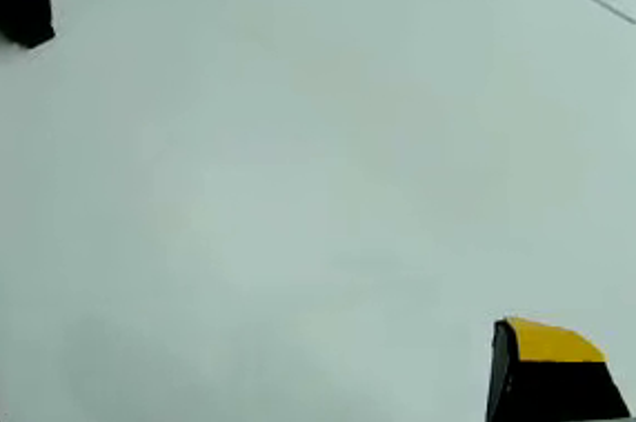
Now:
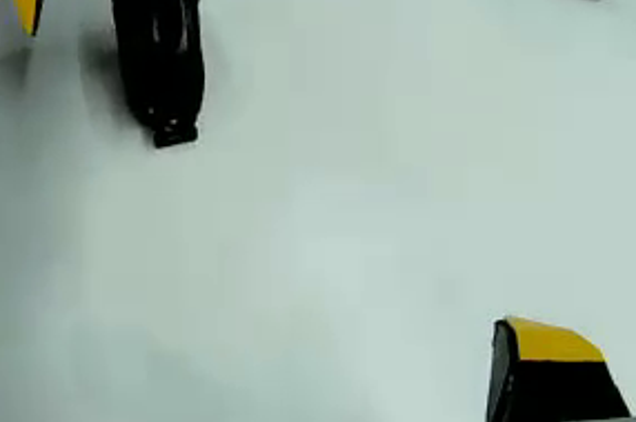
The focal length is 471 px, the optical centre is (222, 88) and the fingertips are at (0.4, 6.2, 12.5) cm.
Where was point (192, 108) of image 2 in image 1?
[46, 16]
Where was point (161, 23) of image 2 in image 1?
out of view
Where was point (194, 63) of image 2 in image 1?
out of view
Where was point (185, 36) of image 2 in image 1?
out of view
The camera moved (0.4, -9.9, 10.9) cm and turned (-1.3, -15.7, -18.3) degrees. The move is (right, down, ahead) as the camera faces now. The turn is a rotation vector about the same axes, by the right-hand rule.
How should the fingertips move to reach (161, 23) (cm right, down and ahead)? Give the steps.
Match in image 1: out of view, so can't triangulate
Depth by eye ≈ 24.7 cm
Right of the camera = (x - centre x) · depth / focal length = (161 - 222) · 24.7 / 471 = -3.2 cm
Down from the camera = (y - centre y) · depth / focal length = (23 - 88) · 24.7 / 471 = -3.4 cm
From the fingertips = (right, down, depth) - fingertips = (-3.2, -3.4, 24.7) - (0.4, 6.2, 12.5) = (-3.6, -9.6, 12.2) cm
Would closing now pinch that exact spot? no
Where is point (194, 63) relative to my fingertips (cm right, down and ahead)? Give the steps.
Match in image 1: out of view, so can't triangulate
Depth by eye ≈ 25.1 cm
Right of the camera = (x - centre x) · depth / focal length = (194 - 222) · 25.1 / 471 = -1.5 cm
Down from the camera = (y - centre y) · depth / focal length = (63 - 88) · 25.1 / 471 = -1.3 cm
From the fingertips = (right, down, depth) - fingertips = (-1.5, -1.3, 25.1) - (0.4, 6.2, 12.5) = (-1.9, -7.5, 12.6) cm
Would closing now pinch that exact spot? no
